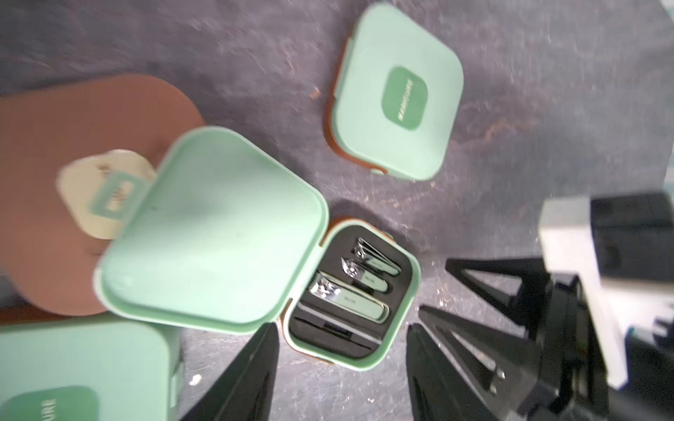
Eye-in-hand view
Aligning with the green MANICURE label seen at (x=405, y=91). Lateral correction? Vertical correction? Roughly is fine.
52 mm to the right, then 79 mm up
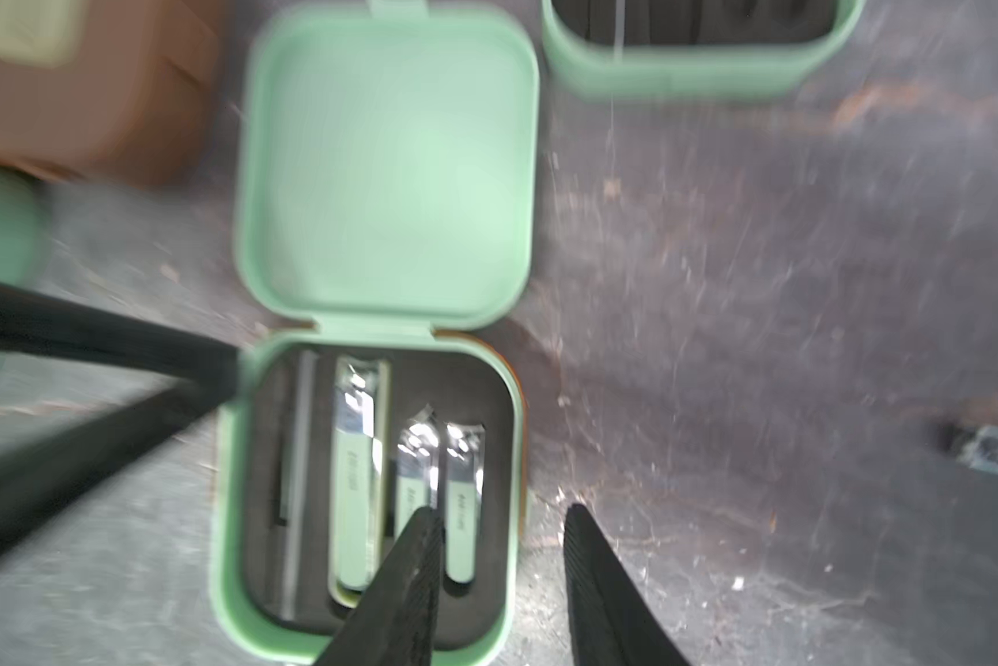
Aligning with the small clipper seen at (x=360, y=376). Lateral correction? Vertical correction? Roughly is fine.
55 mm to the left, then 4 mm up
